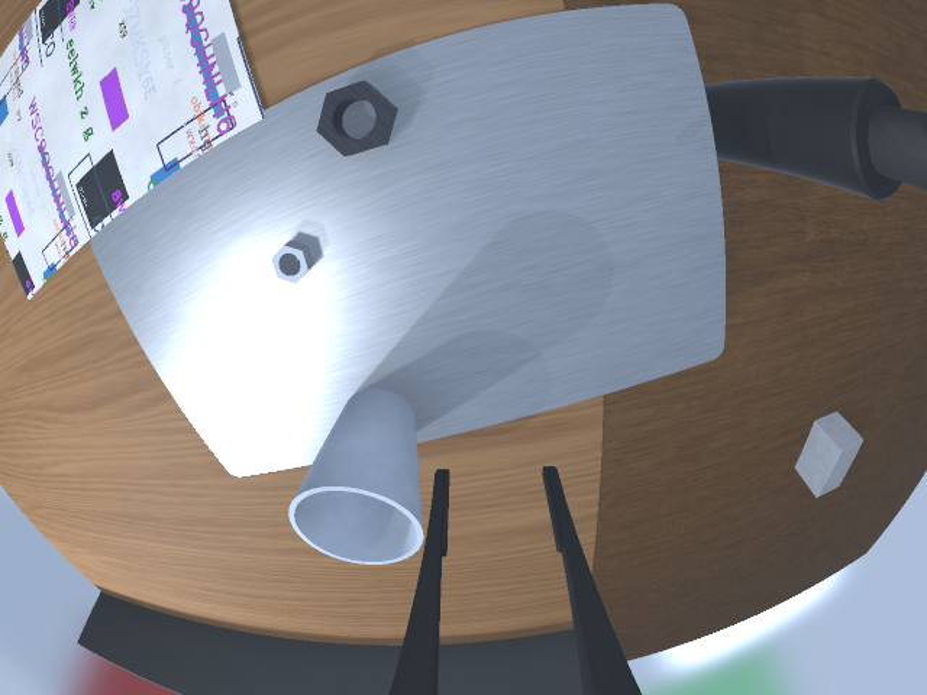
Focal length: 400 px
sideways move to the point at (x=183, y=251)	Left by 18.1 centimeters.
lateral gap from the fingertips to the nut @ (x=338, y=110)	Left by 7.0 centimeters.
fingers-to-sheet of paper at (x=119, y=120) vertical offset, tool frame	Up by 15.4 centimeters.
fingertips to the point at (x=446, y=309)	Left by 2.1 centimeters; up by 1.8 centimeters; forward by 10.3 centimeters.
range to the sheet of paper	15.0 centimeters.
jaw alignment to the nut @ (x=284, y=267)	Left by 10.9 centimeters; up by 4.7 centimeters.
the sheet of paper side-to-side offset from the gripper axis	Left by 22.1 centimeters.
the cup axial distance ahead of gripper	2.8 centimeters.
